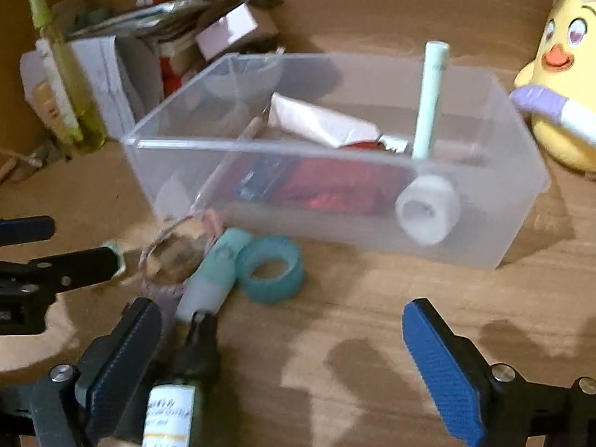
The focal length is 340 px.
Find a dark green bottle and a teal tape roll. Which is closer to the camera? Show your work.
Dark green bottle: pixel (190, 429), depth: about 10.6 cm
Teal tape roll: pixel (266, 249), depth: about 20.4 cm
Compare the depths: 10.6 < 20.4
Closer: dark green bottle
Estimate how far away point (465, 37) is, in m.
0.303
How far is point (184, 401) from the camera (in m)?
0.114
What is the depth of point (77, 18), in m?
0.375
